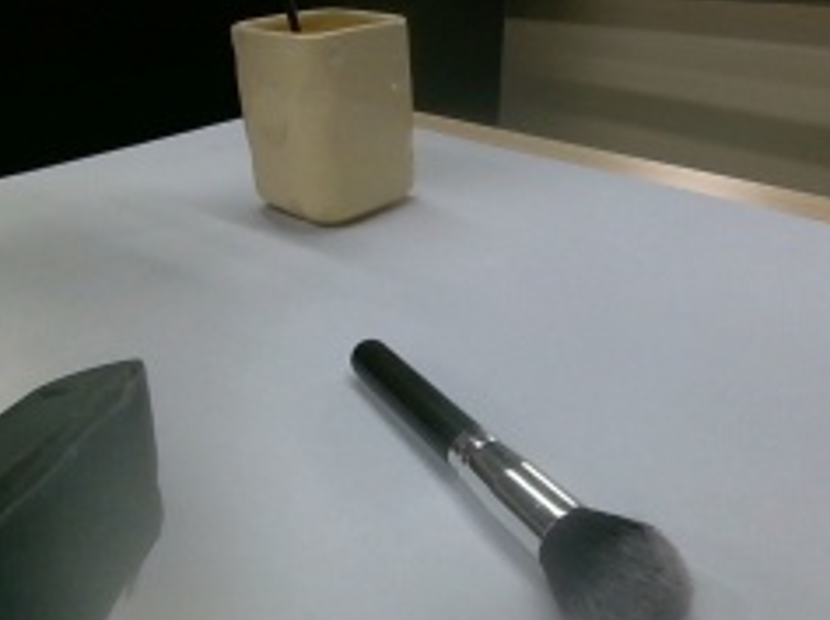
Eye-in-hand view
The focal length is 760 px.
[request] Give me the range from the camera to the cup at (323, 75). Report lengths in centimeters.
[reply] 40.2 cm
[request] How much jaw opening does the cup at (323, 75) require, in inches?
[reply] 3.8 in
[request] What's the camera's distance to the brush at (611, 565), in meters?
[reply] 0.186 m
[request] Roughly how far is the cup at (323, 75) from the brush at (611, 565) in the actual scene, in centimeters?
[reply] 31.0 cm
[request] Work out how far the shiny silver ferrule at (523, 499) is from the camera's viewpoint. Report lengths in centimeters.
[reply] 22.1 cm
